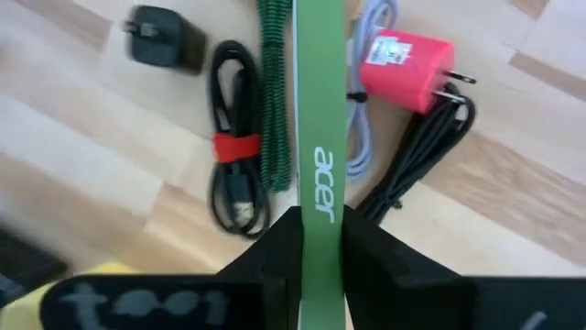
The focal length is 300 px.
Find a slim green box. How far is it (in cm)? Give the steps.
Location: (319, 109)
Edge pixels: (298, 165), (345, 164)
Span in pixels = sqrt((345 - 298)^2 + (165 - 164)^2) = 47 px
Actual span ≈ 1.5 cm
Distance = focal length * actual span / span in pixels = 300 * 1.5 / 47 = 9.6 cm
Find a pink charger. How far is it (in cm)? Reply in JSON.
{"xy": [402, 68], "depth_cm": 15.3}
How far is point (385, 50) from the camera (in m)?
0.158
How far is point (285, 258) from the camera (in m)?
0.066
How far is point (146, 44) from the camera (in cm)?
16.8
